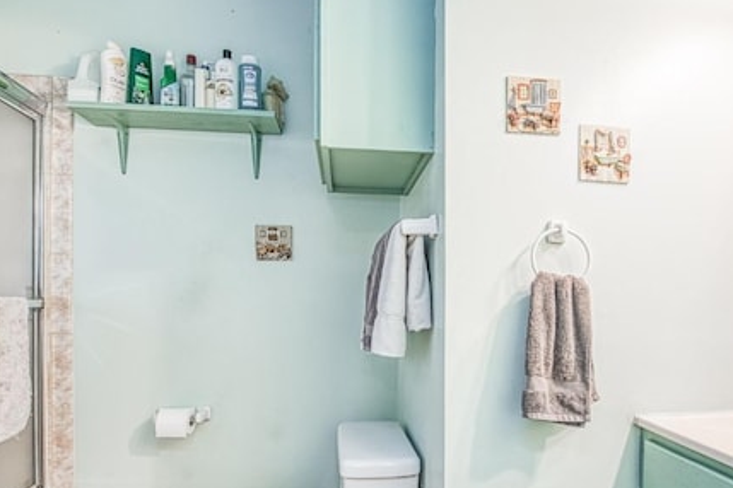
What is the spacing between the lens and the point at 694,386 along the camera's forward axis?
131 cm

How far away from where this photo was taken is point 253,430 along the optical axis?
2.15m

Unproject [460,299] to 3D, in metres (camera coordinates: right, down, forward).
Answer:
(0.24, 0.14, 1.29)

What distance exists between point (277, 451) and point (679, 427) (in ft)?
5.06

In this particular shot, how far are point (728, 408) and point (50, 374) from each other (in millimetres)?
2349

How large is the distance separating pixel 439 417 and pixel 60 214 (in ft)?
5.63

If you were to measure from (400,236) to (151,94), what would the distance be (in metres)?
1.24

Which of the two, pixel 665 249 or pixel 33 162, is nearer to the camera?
pixel 665 249

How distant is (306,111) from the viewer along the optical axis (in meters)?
2.27

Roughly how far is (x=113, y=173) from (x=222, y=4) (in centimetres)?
81

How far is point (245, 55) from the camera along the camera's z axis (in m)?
2.23

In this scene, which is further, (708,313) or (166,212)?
(166,212)

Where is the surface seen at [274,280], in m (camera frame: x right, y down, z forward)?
(-0.37, 0.16, 2.22)

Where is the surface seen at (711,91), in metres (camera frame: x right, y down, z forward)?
(0.95, -0.42, 1.39)

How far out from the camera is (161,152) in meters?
2.25

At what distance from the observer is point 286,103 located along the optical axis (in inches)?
89.2

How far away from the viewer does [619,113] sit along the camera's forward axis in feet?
4.49

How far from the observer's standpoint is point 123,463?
2123 mm

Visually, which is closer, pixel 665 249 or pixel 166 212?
pixel 665 249

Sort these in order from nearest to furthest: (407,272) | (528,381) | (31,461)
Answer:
(528,381)
(407,272)
(31,461)

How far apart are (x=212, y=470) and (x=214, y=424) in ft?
0.61

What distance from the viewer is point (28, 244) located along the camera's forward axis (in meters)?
2.12

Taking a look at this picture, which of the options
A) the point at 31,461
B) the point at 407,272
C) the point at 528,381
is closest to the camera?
the point at 528,381
